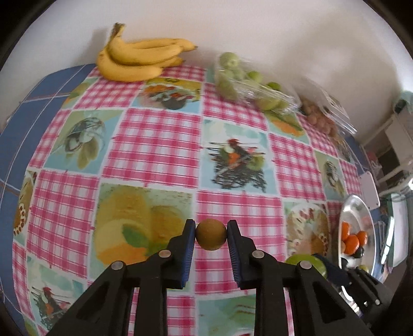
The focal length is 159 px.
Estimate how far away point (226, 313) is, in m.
0.134
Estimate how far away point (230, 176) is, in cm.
20.9
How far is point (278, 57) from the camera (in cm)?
28.3
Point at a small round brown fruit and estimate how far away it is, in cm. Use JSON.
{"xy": [211, 234], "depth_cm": 11.6}
